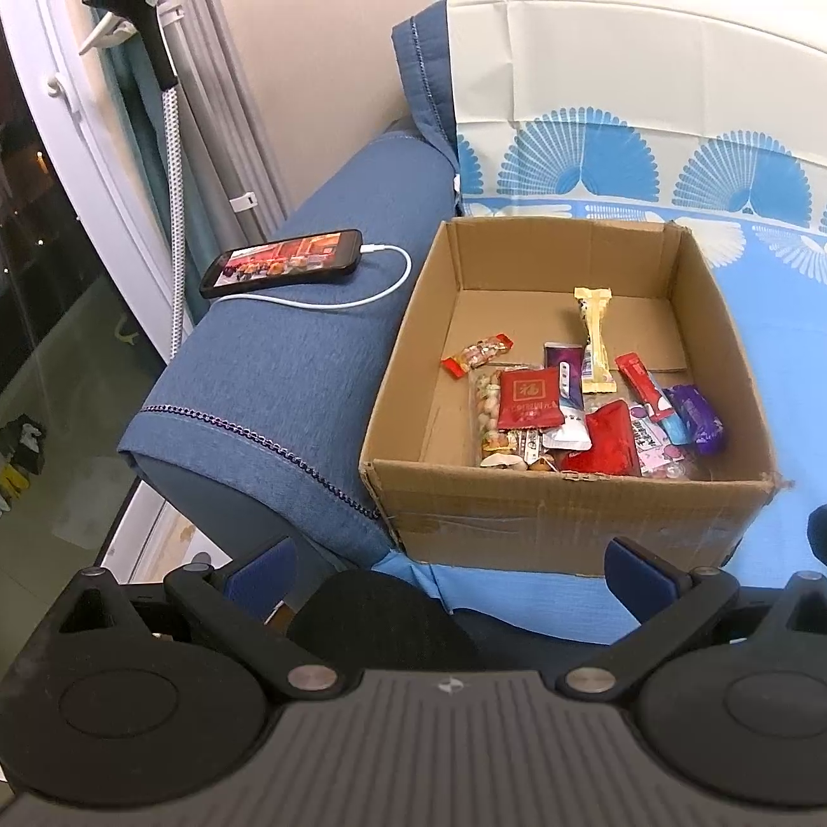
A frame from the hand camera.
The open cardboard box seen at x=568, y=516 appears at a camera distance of 30.2 centimetres.
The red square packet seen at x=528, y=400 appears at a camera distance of 39.4 centimetres.
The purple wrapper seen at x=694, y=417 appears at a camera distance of 36.5 centimetres.
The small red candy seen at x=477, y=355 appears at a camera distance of 47.5 centimetres.
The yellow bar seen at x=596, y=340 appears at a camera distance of 44.1 centimetres.
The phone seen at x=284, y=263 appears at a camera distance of 40.3 centimetres.
